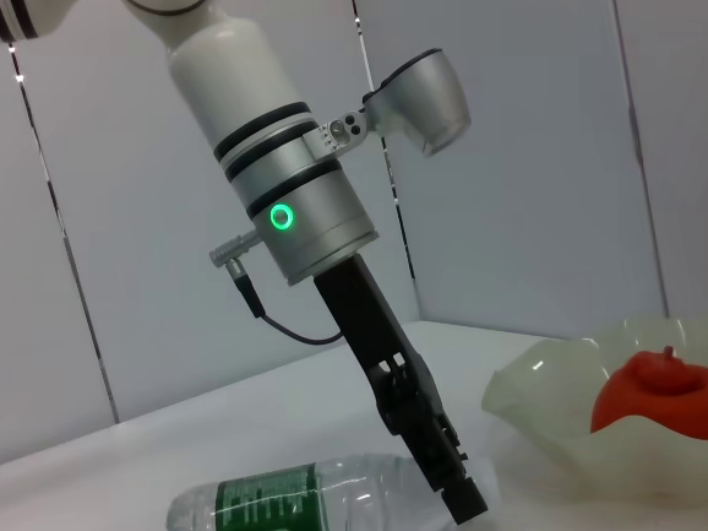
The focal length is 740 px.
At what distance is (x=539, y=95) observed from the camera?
2.297 feet

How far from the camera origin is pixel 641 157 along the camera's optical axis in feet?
2.027

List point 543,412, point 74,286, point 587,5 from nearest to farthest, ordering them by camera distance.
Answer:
point 543,412 → point 587,5 → point 74,286

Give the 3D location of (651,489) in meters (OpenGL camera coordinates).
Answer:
(0.157, -0.119, -0.396)

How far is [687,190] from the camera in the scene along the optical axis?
0.586 meters

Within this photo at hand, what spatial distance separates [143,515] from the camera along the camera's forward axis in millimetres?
540

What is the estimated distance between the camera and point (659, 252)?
62.6cm

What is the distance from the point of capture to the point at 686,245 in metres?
0.600

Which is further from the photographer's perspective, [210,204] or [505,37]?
[210,204]

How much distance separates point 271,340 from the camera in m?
0.906

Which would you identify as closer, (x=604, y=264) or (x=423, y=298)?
(x=604, y=264)

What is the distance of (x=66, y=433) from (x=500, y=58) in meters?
0.599

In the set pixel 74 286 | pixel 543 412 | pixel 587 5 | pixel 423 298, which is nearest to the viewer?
pixel 543 412

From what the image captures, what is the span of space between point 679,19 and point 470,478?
1.262ft

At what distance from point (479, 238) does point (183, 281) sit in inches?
13.55

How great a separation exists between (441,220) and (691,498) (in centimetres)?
54.3

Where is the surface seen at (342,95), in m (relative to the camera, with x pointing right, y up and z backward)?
(-0.015, 0.215, -0.940)

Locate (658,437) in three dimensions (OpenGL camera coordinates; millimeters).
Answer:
(150, -84, -367)

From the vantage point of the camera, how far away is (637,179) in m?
0.626

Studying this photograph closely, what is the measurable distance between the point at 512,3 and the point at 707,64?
0.215 metres

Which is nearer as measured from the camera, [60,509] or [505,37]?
[60,509]

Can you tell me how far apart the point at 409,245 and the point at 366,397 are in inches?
12.58

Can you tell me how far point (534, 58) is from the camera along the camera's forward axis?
0.693 metres
